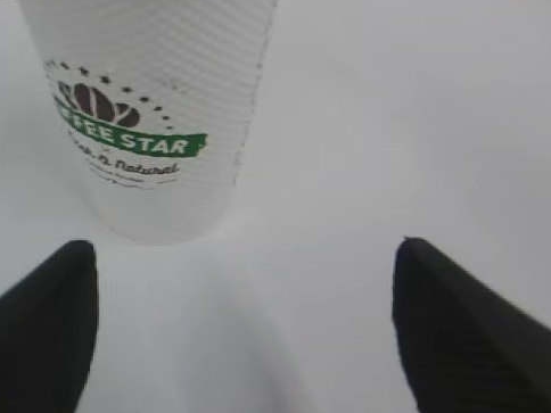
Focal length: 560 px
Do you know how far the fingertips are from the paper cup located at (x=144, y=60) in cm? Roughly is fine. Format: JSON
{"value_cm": 6}
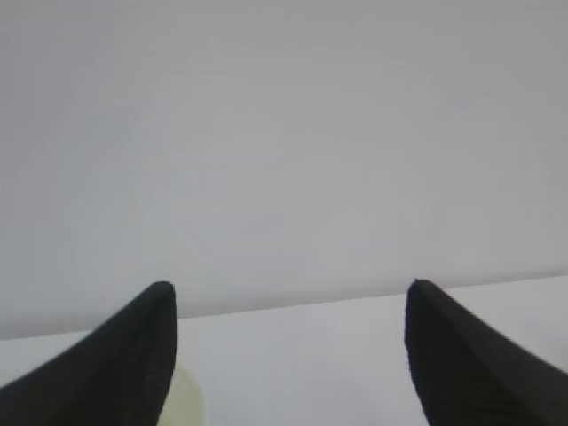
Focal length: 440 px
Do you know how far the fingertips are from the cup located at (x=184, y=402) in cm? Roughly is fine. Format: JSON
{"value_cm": 14}
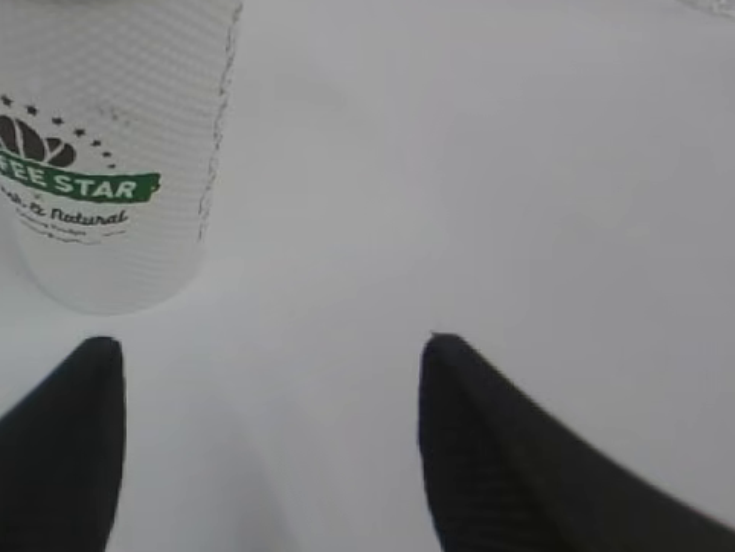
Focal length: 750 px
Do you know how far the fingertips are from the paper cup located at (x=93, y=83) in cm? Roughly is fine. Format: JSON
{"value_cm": 8}
